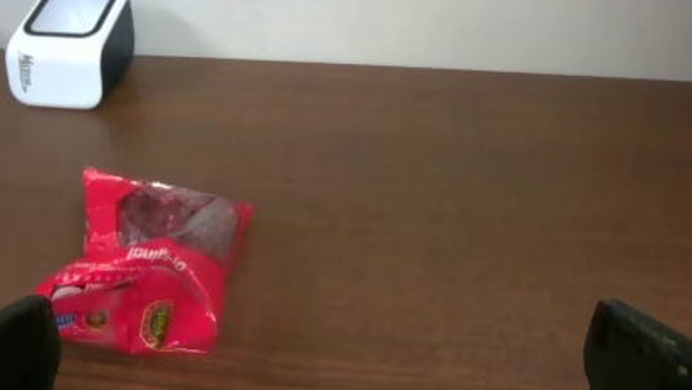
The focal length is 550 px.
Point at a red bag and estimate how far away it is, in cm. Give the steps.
Location: (135, 295)
Edges: (117, 349), (163, 184)
Size in the image = √((163 - 117)² + (349 - 184)²) = 171 px
Physical size ≈ 9.2 cm
Depth = focal length · physical size / size in the image = 550 · 9.2 / 171 = 29.6 cm
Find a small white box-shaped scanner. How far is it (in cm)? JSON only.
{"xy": [73, 42], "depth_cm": 49.6}
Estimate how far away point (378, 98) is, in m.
0.558
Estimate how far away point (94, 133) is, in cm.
47.5
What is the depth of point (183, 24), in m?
0.629
